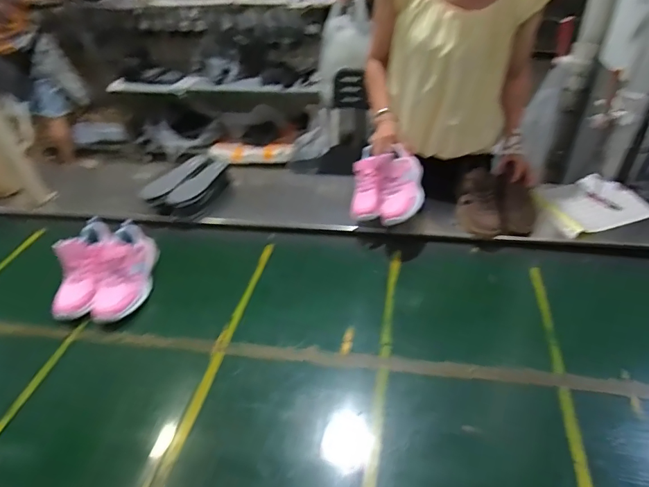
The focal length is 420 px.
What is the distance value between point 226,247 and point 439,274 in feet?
1.991

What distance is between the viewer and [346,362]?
838mm

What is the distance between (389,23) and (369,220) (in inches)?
19.41

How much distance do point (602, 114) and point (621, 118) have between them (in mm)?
45

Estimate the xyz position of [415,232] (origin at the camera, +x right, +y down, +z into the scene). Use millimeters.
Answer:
(239, -28, 1083)

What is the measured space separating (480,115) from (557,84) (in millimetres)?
556

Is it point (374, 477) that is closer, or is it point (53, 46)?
point (374, 477)

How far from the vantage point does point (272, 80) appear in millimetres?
2197

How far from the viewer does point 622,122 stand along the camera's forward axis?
0.988 m

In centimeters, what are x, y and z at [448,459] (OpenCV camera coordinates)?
(21.8, 37.8, 72.2)

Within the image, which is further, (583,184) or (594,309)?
(583,184)

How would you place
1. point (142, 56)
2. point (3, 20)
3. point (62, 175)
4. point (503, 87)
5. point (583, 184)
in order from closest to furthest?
point (503, 87) < point (583, 184) < point (62, 175) < point (3, 20) < point (142, 56)

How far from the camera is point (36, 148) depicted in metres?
2.459

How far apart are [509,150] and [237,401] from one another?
34.53 inches

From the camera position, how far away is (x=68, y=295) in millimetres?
977

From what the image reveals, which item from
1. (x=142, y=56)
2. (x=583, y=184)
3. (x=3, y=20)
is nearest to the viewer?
(x=583, y=184)

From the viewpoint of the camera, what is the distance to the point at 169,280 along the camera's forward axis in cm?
114.9

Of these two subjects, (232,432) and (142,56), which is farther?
(142,56)

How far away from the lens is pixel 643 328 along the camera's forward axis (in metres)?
0.864

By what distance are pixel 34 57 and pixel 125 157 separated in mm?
631

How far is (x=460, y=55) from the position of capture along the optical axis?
952 mm

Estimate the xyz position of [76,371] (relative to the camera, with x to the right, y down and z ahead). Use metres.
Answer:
(-0.607, 0.316, 1.097)

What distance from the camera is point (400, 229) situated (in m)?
1.103
